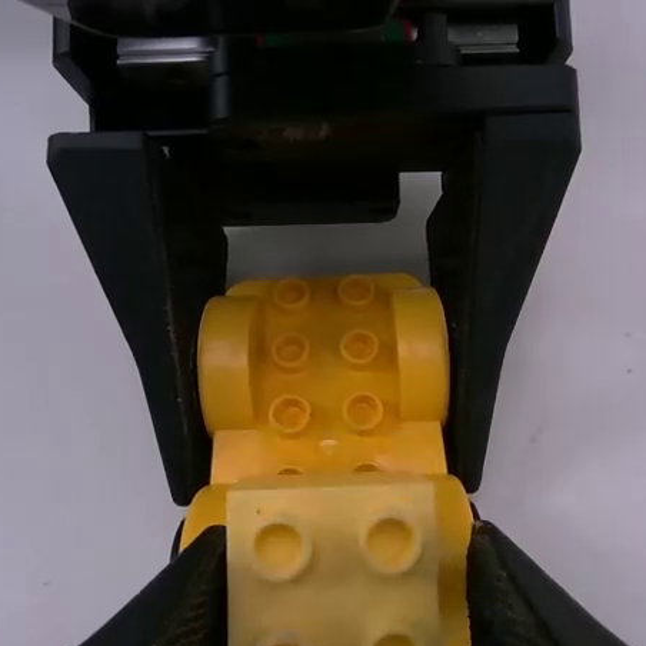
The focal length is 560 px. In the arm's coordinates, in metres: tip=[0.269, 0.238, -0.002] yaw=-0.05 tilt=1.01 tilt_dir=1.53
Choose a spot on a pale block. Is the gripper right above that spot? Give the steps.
Pale block: at (333, 585)
Where the gripper would land: (351, 555)
Gap right in the image ≈ -0.003 m
Gap up in the image ≈ -0.006 m
Image right, in the arm's axes = (cos(yaw), sin(yaw)) = (cos(-0.05), sin(-0.05)) = (0.999, -0.050)
Image up, in the arm's axes = (-sin(yaw), cos(yaw)) = (0.050, 0.999)
Move = gap right * image right + gap up * image up = -0.003 * (0.999, -0.050) + (-0.006) * (0.050, 0.999) = (-0.003, -0.006) m
Target = tip + move = (0.269, 0.238) + (-0.003, -0.006) = (0.266, 0.232) m
Length of the move = sqrt((-0.003)^2 + (-0.006)^2) = 0.007 m
Lined up (within 0.02 m)? 0.007 < 0.02, so yes
